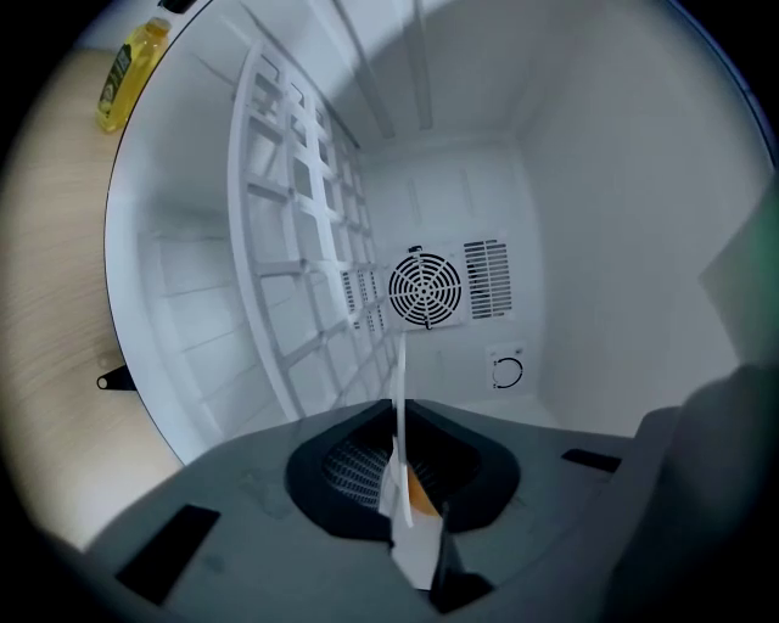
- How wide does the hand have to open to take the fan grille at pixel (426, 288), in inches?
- 3.1 in
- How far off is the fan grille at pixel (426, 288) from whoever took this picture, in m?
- 0.195 m
